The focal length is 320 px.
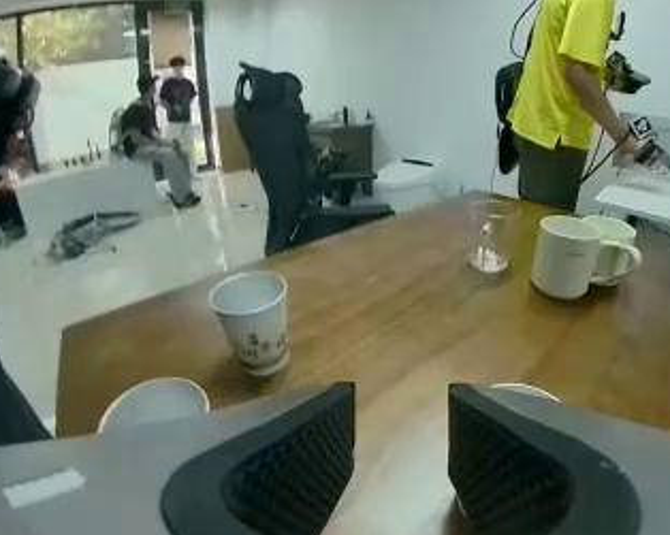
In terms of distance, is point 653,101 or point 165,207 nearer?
point 653,101

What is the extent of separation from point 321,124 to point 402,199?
59.00 inches

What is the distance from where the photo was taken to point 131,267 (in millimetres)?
2202

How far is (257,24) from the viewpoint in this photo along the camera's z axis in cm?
390.9

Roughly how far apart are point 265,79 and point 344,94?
2299mm

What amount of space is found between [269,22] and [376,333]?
518.7cm

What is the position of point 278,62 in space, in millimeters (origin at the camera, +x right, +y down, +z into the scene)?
(-897, -2841, 4025)

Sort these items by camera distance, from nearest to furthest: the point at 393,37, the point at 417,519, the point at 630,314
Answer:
1. the point at 417,519
2. the point at 630,314
3. the point at 393,37

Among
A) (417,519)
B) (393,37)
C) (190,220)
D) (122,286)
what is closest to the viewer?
(417,519)

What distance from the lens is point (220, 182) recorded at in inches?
156.46

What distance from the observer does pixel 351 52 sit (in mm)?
2794

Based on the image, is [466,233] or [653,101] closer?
[466,233]

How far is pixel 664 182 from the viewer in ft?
2.57

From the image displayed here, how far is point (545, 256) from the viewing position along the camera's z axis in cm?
37.2

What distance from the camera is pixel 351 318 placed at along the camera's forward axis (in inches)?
15.61

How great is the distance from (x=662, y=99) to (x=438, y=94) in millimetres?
1582

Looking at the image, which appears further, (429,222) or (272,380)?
(429,222)

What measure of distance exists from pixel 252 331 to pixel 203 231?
261.7 cm

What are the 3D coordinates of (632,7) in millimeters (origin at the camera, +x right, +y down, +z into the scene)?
(1500, -1350, 880)

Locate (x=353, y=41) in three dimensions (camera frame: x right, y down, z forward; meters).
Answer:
(0.102, -2.220, 2.712)

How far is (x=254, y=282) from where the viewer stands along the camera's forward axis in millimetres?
341

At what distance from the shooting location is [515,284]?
420 millimetres

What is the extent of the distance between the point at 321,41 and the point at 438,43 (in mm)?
1686
